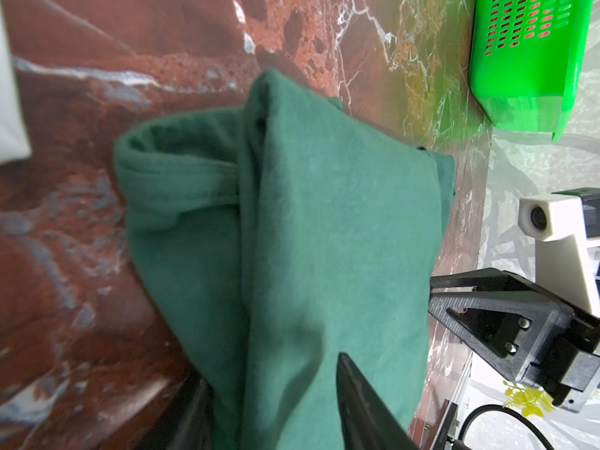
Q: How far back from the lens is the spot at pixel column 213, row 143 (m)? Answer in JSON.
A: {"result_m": 0.076}
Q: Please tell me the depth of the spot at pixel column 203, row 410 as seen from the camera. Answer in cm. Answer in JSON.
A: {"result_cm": 7.5}
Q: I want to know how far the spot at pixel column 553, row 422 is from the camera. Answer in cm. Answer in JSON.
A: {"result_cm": 62.3}
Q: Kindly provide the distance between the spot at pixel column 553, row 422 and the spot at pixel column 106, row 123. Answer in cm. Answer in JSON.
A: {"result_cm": 93.8}
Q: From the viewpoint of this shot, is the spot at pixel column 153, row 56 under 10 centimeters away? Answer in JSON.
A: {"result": true}
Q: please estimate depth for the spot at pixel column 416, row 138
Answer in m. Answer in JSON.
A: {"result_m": 0.239}
